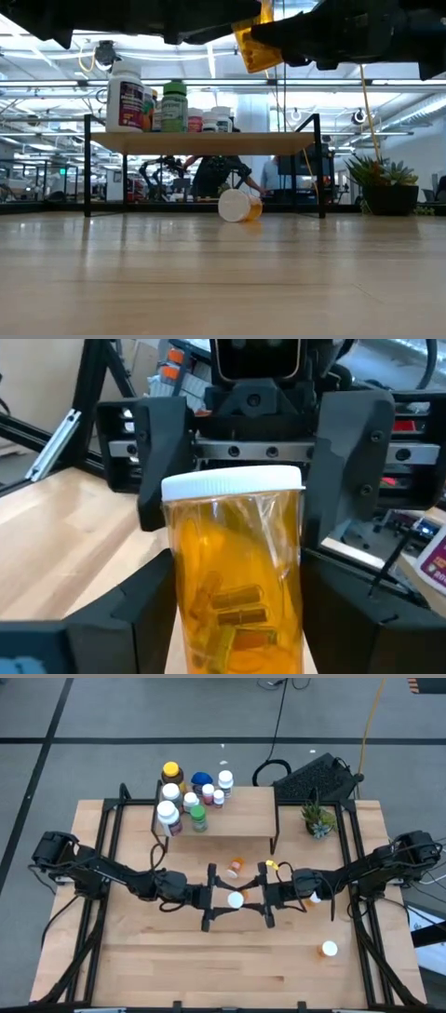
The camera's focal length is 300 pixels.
- What's the range from the camera to the surface at (34, 527)? Tell me briefly.
- Looks like 373 millimeters.
- Which of these is closer to the viewer: the orange bottle at (235, 571) or the surface at (9, 494)? Tell me briefly.
- Closer: the orange bottle at (235, 571)
- Estimate depth: the surface at (76, 506). Tell me briefly.
- Its depth is about 456 millimeters.
- Need depth of the surface at (377, 406) from the camera. Tell me briefly.
- It's roughly 136 millimeters from the lens.
- How far is the surface at (9, 494) away from the orange bottle at (235, 571)? Tell me briefly.
- Estimated: 457 millimeters.
- Could you estimate how far the surface at (324, 502) is from the camera? Tell me briefly.
- 110 millimeters.
- Could you work out the distance between the surface at (324, 502) and the surface at (112, 361)? Tell me briefly.
- The distance is about 509 millimeters.
